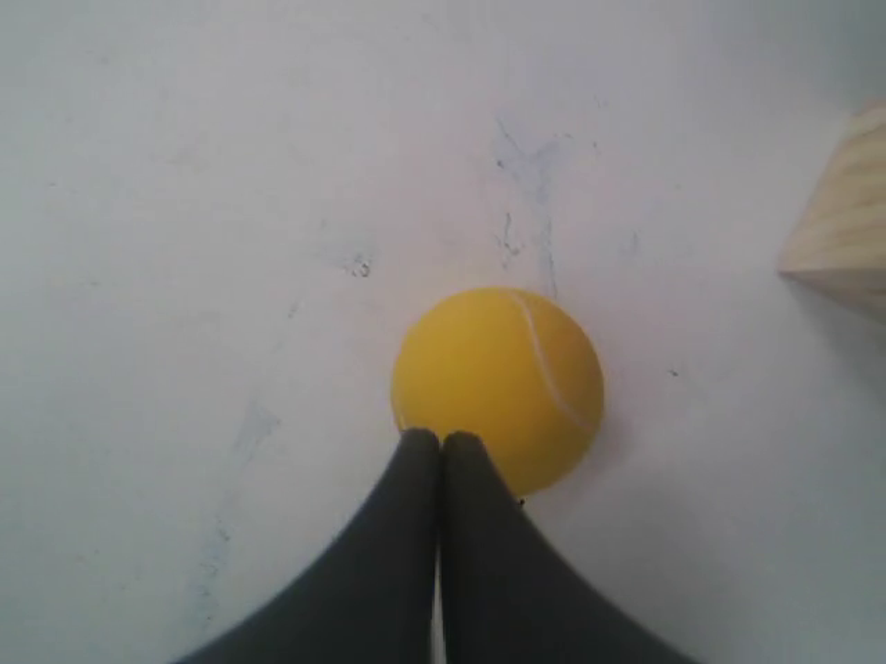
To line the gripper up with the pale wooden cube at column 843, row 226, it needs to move 4.6 inches to the right.
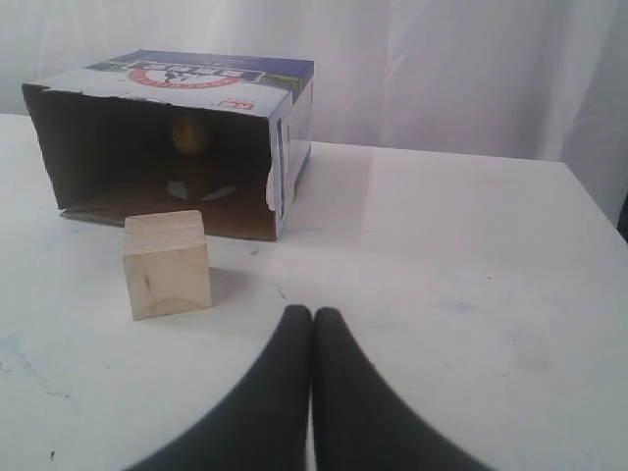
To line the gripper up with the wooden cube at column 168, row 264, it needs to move 4.2 inches to the left.
